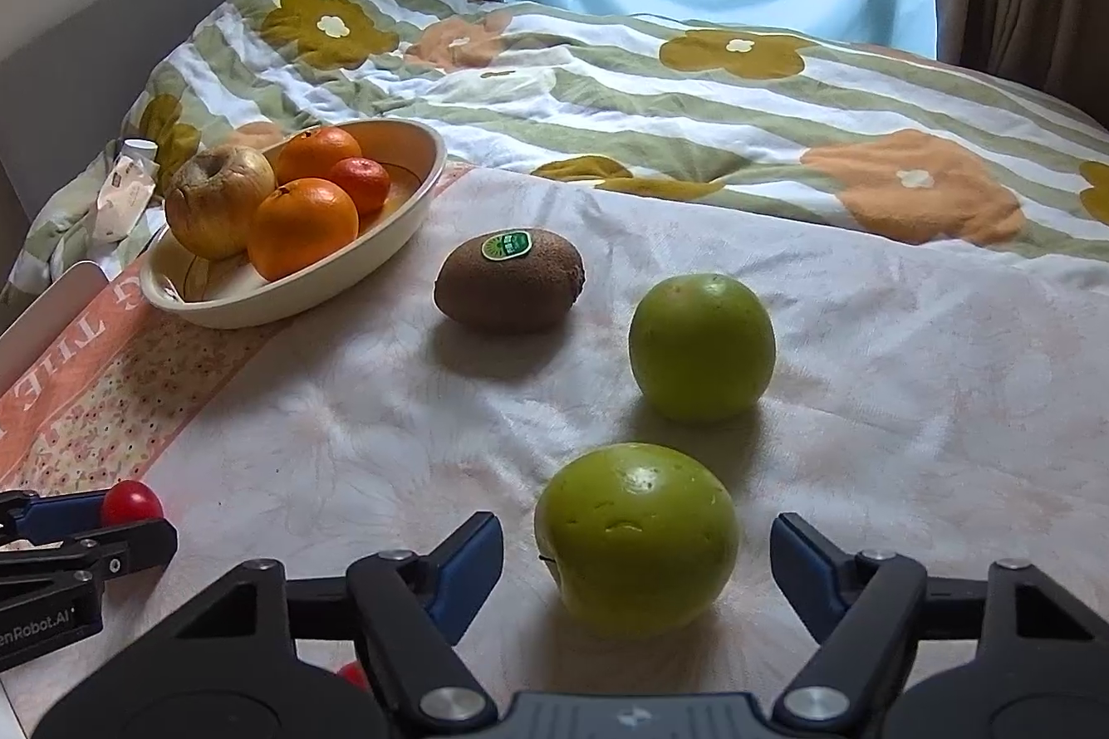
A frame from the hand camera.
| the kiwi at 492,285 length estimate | 2.5 inches. |
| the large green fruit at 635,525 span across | 2.0 inches. |
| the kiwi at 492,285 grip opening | 1.7 inches. |
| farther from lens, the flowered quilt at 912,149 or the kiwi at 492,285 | The flowered quilt. |
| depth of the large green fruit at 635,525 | 5.7 inches. |
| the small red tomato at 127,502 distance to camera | 7.1 inches. |
